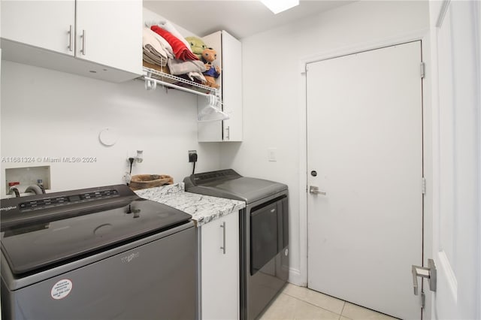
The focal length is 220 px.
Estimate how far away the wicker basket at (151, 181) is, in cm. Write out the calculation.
Opposite edges: (128, 184), (173, 178)
Real size ≈ 35.7 cm
Apparent size = √((173 - 128)² + (184 - 178)²) = 45 px
Depth = focal length × real size / apparent size = 220 × 35.7 / 45 = 174.5 cm
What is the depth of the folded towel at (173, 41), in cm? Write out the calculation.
Opposite edges: (150, 26), (198, 59)
Real size ≈ 44.8 cm
Apparent size = √((198 - 150)² + (59 - 26)²) = 58 px
Depth = focal length × real size / apparent size = 220 × 44.8 / 58 = 169.9 cm
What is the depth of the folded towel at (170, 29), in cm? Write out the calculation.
Opposite edges: (145, 20), (191, 45)
Real size ≈ 41.1 cm
Apparent size = √((191 - 145)² + (45 - 20)²) = 52 px
Depth = focal length × real size / apparent size = 220 × 41.1 / 52 = 173.9 cm
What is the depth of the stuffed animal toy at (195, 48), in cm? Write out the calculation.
Opposite edges: (186, 37), (201, 57)
Real size ≈ 23.0 cm
Apparent size = √((201 - 186)² + (57 - 37)²) = 25 px
Depth = focal length × real size / apparent size = 220 × 23.0 / 25 = 202.4 cm
